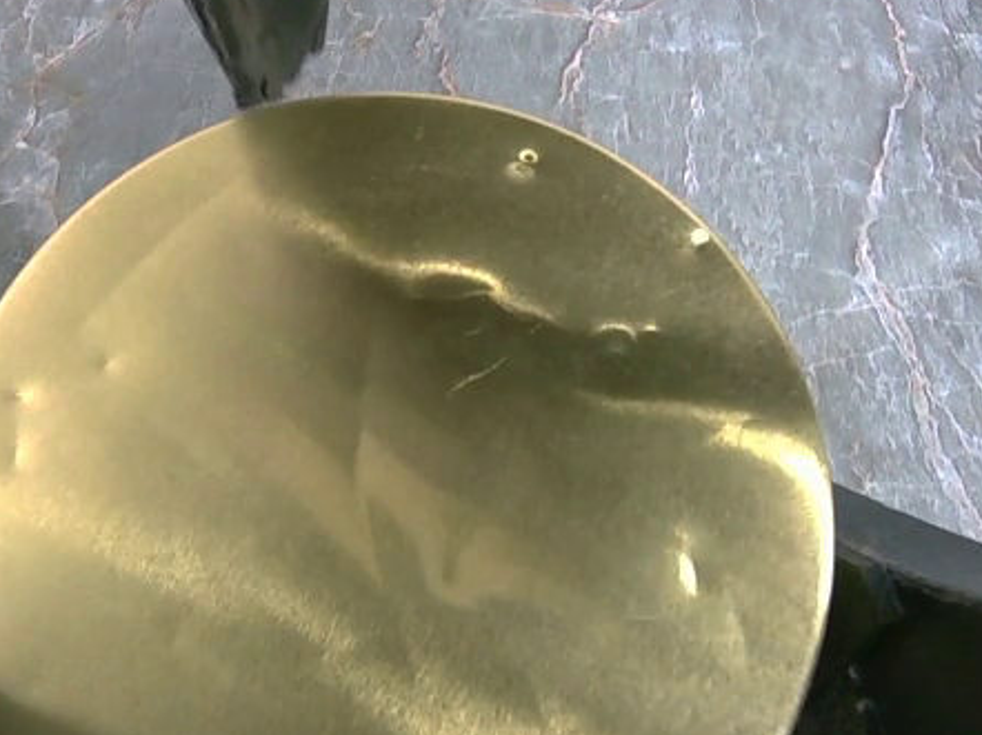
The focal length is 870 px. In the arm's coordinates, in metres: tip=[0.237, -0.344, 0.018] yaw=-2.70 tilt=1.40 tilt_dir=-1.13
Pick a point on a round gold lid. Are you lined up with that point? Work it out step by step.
Round gold lid: pixel (372, 462)
Where the gripper would land if lowered vertically: (374, 415)
Offset right in the picture ≈ -0.001 m
Offset up in the picture ≈ -0.032 m
Picture right, in the arm's axes = (cos(yaw), sin(yaw)) = (cos(-2.70), sin(-2.70)) = (-0.904, -0.427)
Picture up, in the arm's axes = (-sin(yaw), cos(yaw)) = (0.427, -0.904)
Move = offset right · picture right + offset up · picture up = -0.001 · (-0.904, -0.427) + (-0.032) · (0.427, -0.904) = (-0.013, 0.029) m
Goal = tip + move = (0.237, -0.344) + (-0.013, 0.029) = (0.224, -0.315) m
Length of the move = √((-0.013)² + 0.029²) = 0.032 m
Lined up (within 0.02 m)? 0.032 ≥ 0.02, so no
